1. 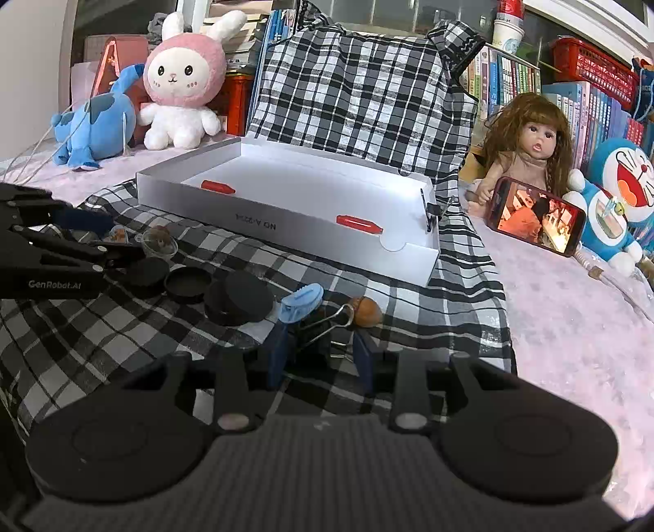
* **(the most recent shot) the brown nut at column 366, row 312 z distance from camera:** 19 centimetres
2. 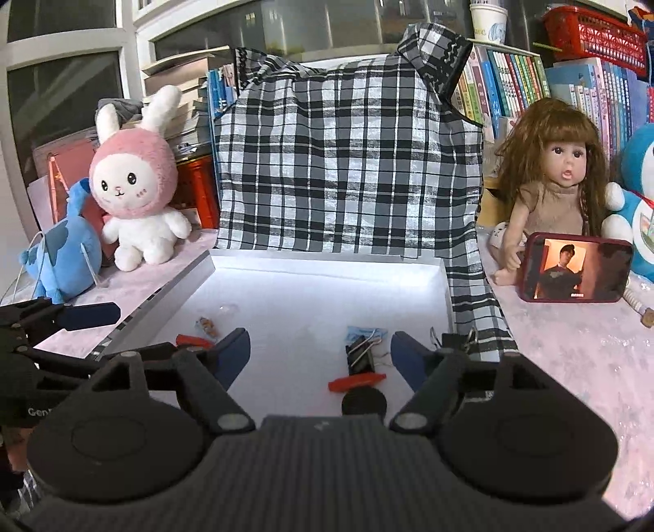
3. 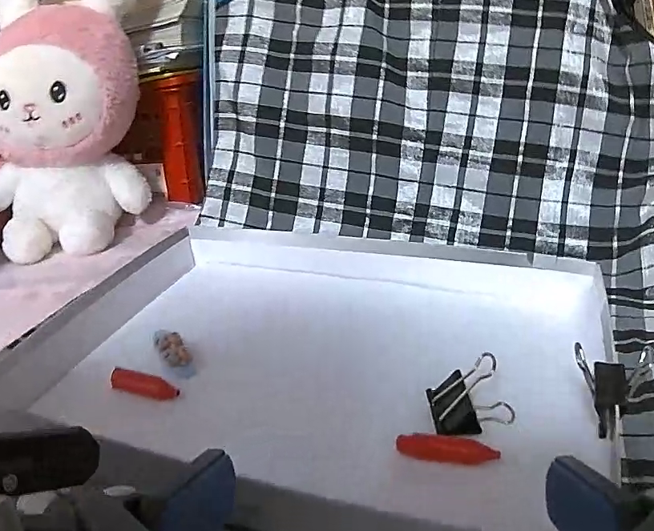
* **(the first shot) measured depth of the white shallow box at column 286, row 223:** 24 centimetres
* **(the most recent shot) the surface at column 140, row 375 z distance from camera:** 31 centimetres
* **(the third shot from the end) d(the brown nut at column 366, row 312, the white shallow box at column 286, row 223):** 10 centimetres
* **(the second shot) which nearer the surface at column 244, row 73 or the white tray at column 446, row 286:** the white tray at column 446, row 286
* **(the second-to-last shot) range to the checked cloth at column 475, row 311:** 28 centimetres
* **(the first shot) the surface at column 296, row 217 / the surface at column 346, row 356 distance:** 12 centimetres
